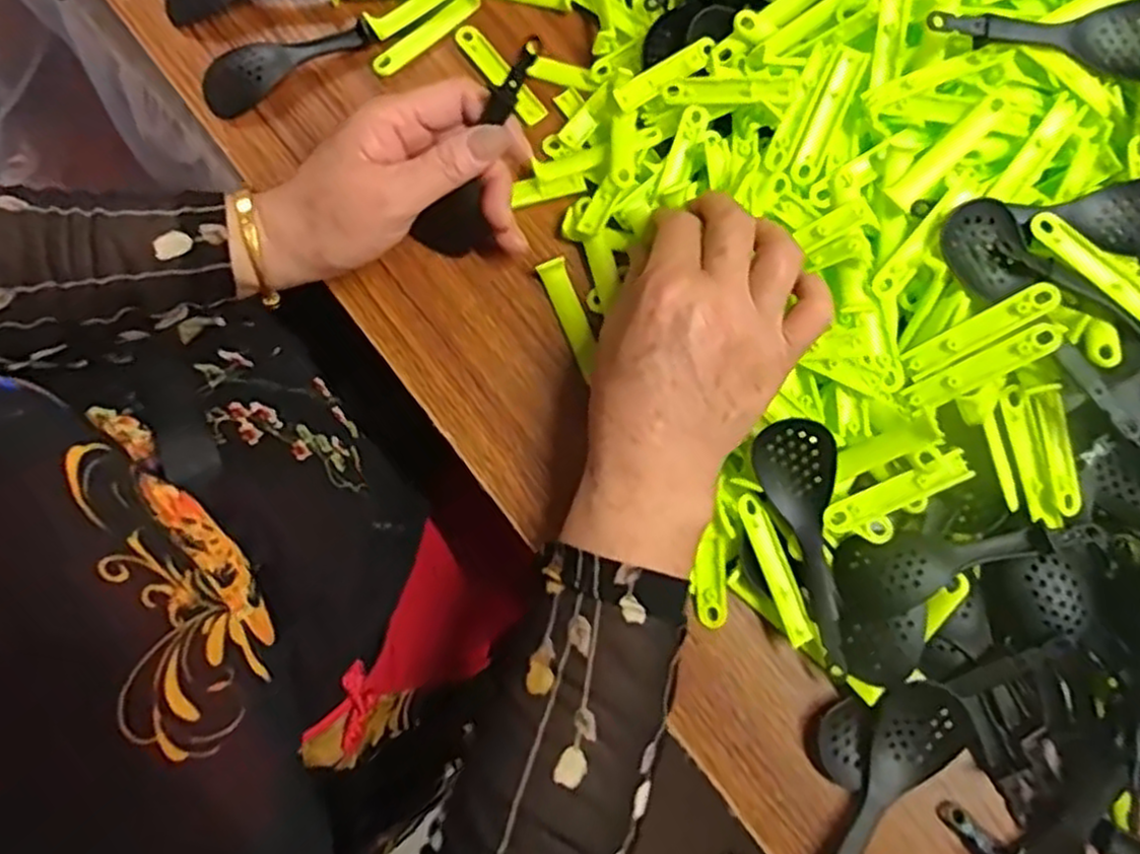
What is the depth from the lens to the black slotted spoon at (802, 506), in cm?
37.1
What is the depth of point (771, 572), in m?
0.375
